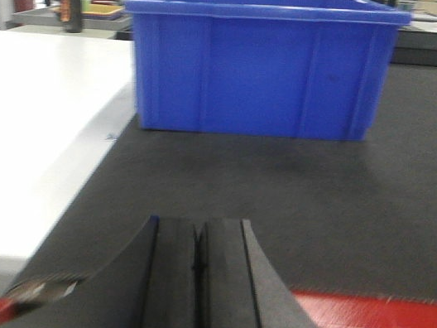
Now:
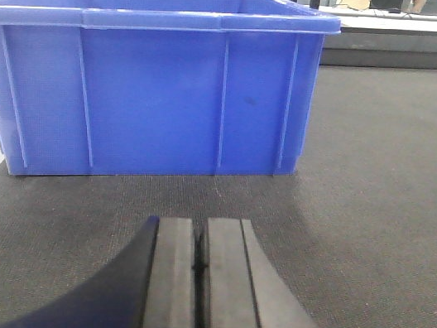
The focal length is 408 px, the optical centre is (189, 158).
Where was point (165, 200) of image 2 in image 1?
[259, 151]
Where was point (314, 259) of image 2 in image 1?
[377, 194]
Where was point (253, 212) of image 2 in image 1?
[329, 163]
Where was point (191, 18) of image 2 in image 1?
[292, 12]
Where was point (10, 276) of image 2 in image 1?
[160, 183]
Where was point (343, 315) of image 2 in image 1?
[398, 225]
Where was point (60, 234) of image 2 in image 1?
[187, 164]
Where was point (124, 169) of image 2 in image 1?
[226, 128]
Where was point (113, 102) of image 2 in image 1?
[225, 75]
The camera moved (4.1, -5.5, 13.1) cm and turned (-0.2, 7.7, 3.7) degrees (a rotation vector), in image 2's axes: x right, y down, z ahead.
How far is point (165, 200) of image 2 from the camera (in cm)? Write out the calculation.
In image 1: (259, 151)
Lens distortion: small
Corrected for the turn = (259, 151) rotated by (0.2, -7.7, -3.7) degrees = (203, 147)
Parallax in y = 147 - 200 = -53 px
Pixels from centre = 147 - 158 = -11 px
Depth = (focal length * move down - pixels from centre * move ahead) / parallax = (408 * (-5.5) - (-11) * 13.1) / (-53) = (-2244 - (-144.1)) / (-53) = -2099.9 / (-53) = 39.6 cm
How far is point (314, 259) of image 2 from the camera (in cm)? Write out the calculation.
In image 1: (377, 194)
Lens distortion: small
Corrected for the turn = (377, 194) rotated by (0.2, -7.7, -3.7) degrees = (316, 181)
Parallax in y = 181 - 259 = -78 px
Pixels from centre = 181 - 158 = 23 px
Depth = (focal length * move down - pixels from centre * move ahead) / parallax = (408 * (-5.5) - 23 * 13.1) / (-78) = (-2244 - 301.3) / (-78) = -2545.3 / (-78) = 32.6 cm
